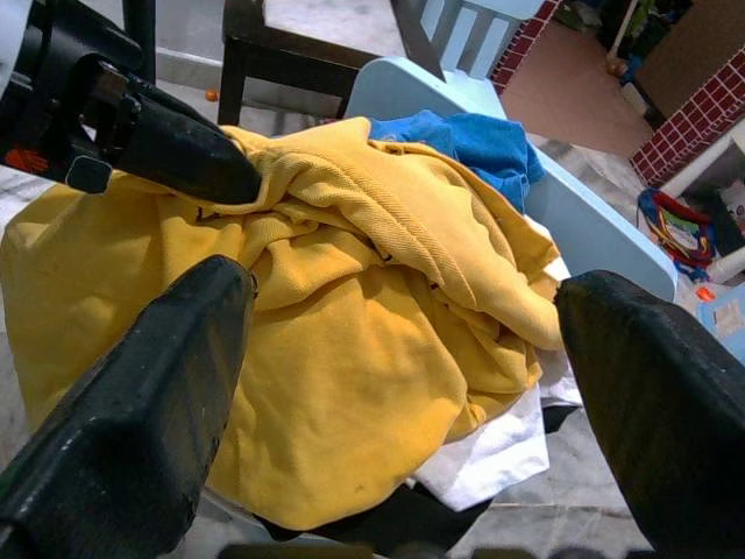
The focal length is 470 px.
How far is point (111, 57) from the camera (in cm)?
16.4
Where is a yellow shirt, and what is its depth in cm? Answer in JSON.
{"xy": [349, 349], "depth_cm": 21.4}
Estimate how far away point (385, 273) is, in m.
0.229
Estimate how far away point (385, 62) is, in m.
0.459
